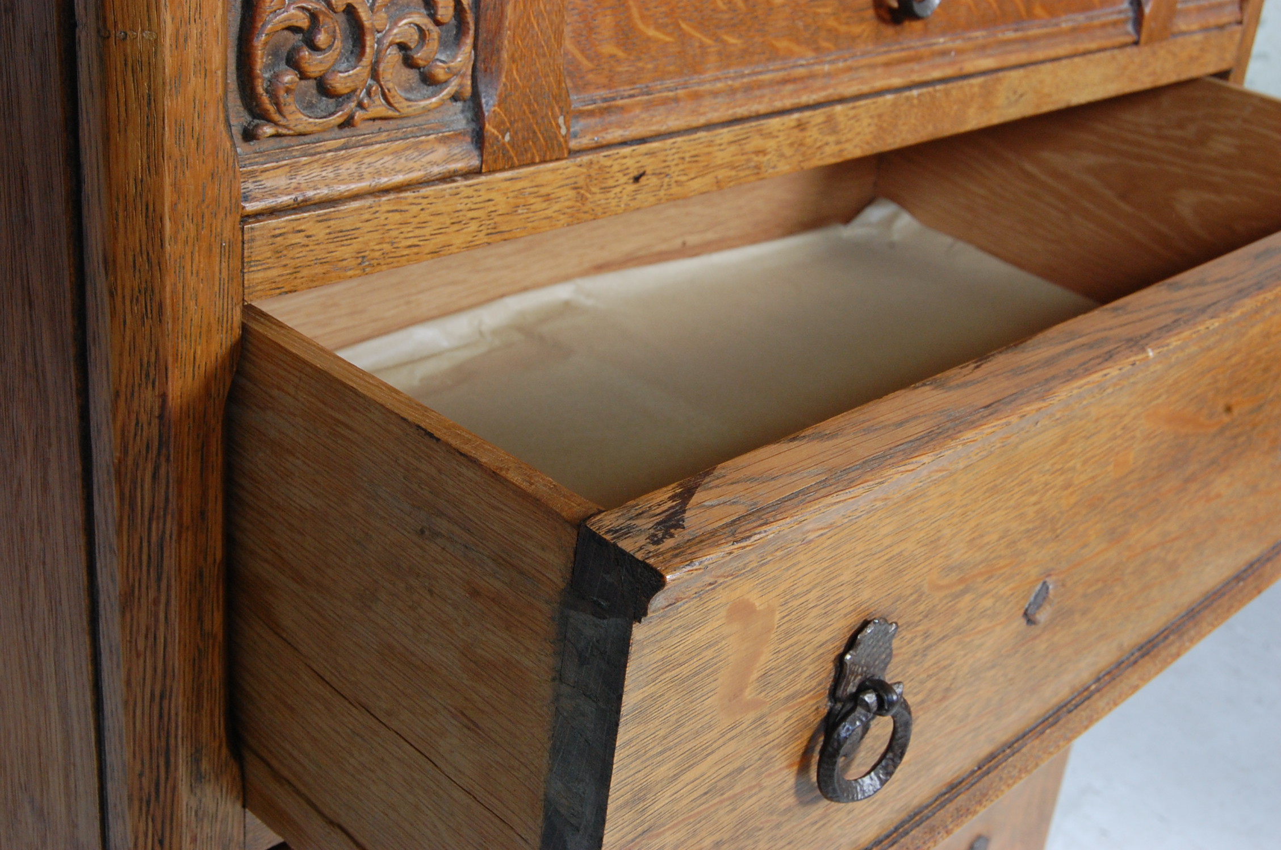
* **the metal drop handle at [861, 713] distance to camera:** 844 millimetres
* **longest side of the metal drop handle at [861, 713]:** 88 millimetres
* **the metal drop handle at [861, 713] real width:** 40 millimetres
